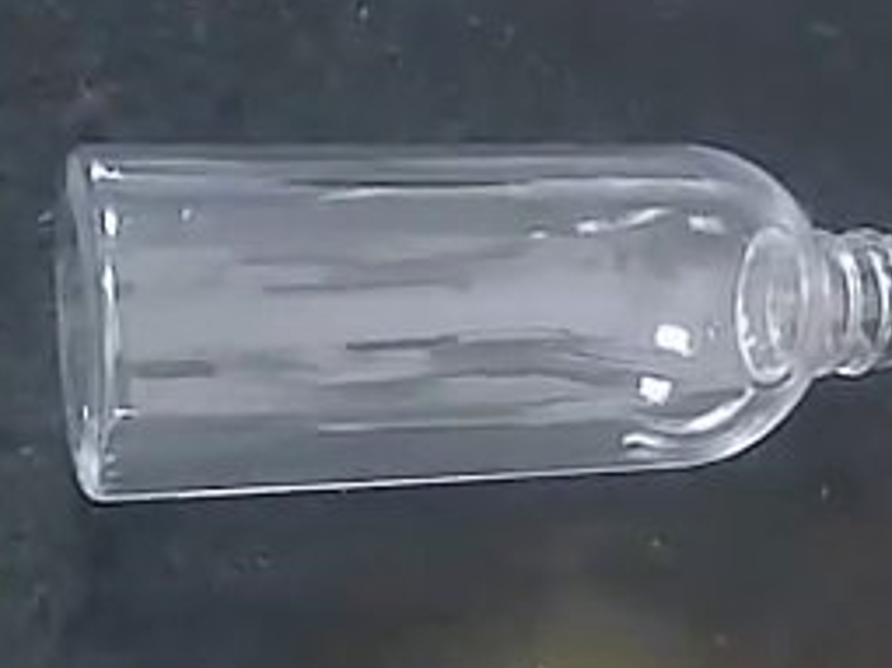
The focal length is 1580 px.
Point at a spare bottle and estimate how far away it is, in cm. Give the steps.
Pixel: (418, 323)
Edges: (493, 148), (493, 480)
Size in pixels = 480 - 148 = 332 px
True size ~ 4.5 cm
Depth = focal length * true size / size in pixels = 1580 * 4.5 / 332 = 21.4 cm
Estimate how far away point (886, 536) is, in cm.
22.9
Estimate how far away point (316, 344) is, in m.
0.19
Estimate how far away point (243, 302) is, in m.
0.19
